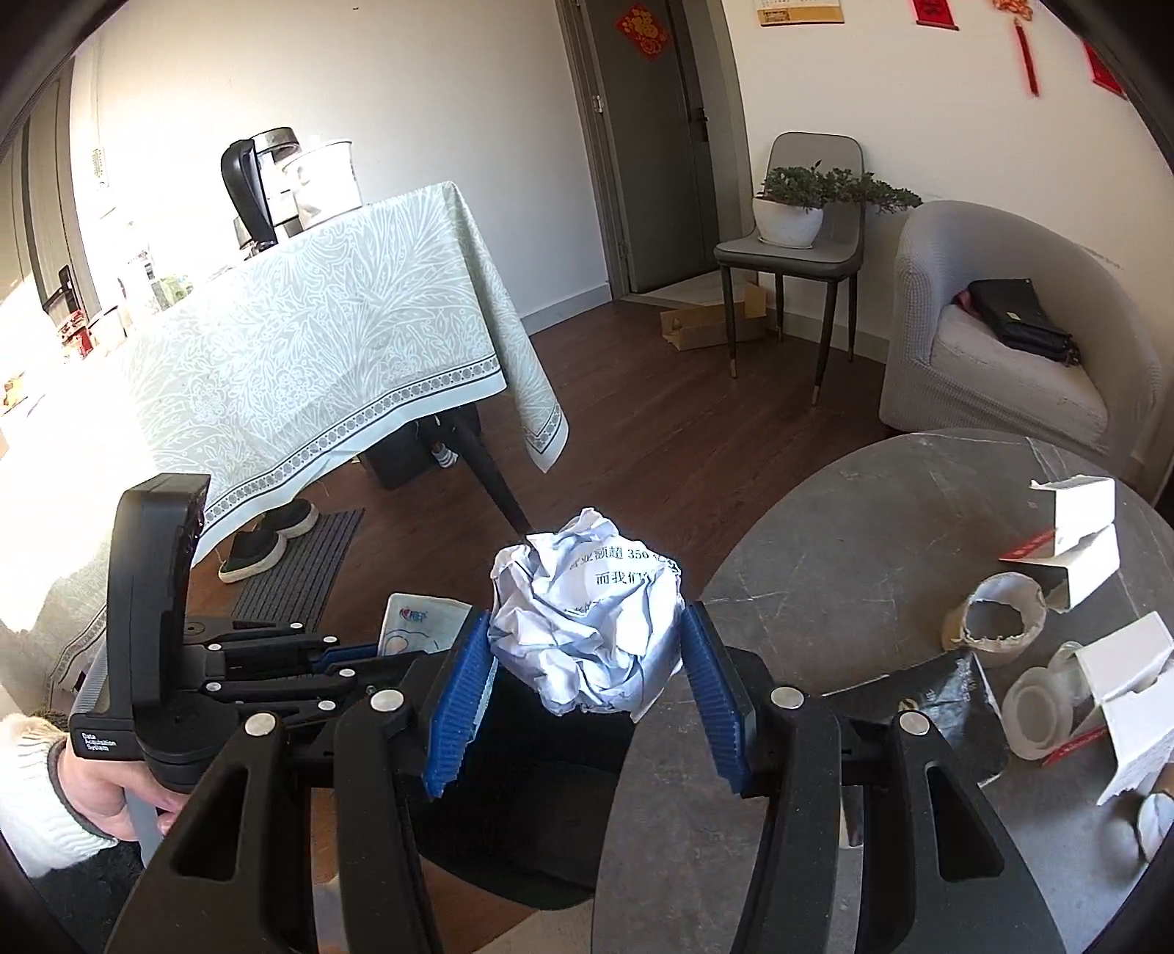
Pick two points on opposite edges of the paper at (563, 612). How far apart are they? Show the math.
Physical span ≈ 4.8 cm
Edges: (494, 609), (677, 617)
Span in the image = sqrt((677 - 494)^2 + (617 - 609)^2) = 183 px
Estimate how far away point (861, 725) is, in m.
0.069
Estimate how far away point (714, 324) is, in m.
1.549
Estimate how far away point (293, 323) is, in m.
0.396
